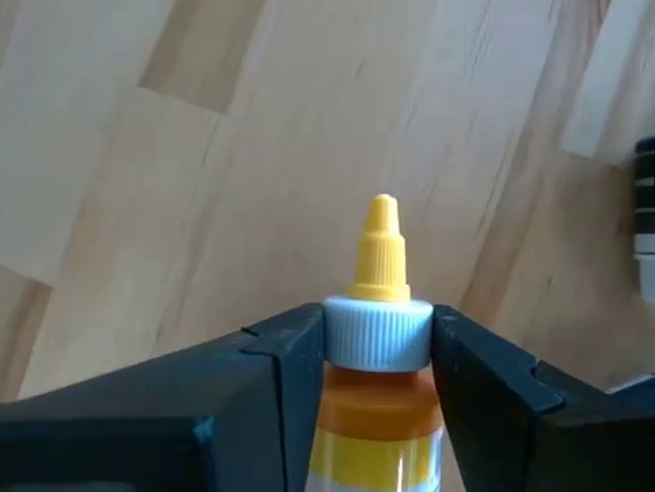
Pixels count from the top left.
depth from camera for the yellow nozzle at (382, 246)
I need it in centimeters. 10.3 centimetres
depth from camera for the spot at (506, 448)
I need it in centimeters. 6.6 centimetres
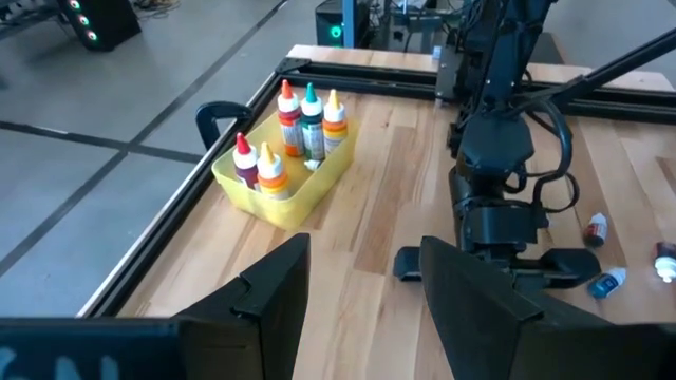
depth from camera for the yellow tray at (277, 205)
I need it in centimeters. 40.1 centimetres
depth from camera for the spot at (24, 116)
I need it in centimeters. 227.3 centimetres
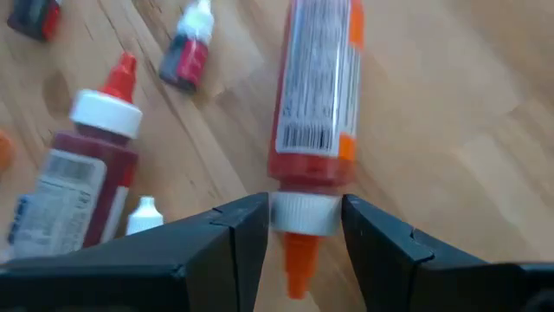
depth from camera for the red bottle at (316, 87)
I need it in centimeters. 10.4 centimetres
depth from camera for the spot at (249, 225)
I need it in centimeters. 7.8 centimetres
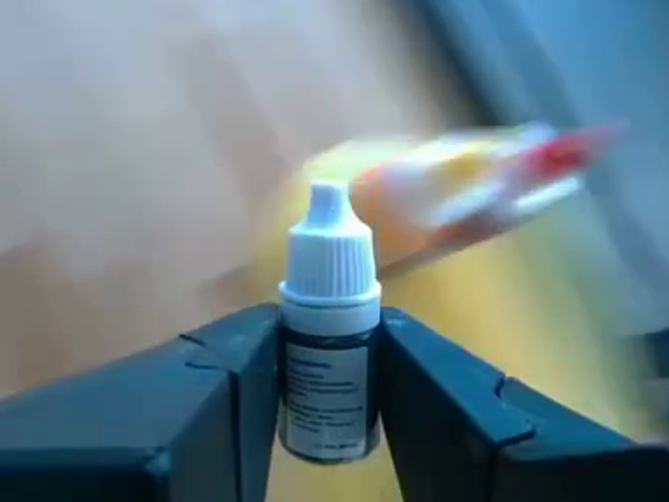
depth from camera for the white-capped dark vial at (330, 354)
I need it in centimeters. 9.4 centimetres
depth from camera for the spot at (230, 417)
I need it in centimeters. 6.5 centimetres
